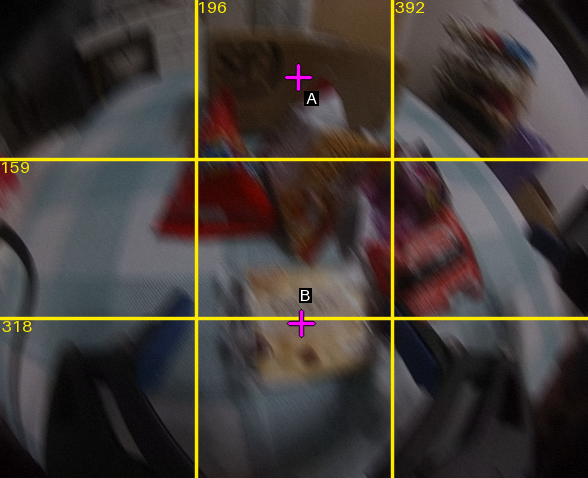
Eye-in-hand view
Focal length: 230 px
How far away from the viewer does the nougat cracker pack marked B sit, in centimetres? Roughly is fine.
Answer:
11
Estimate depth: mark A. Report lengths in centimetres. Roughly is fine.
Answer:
19
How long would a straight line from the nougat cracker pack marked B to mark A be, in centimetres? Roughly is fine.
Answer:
22
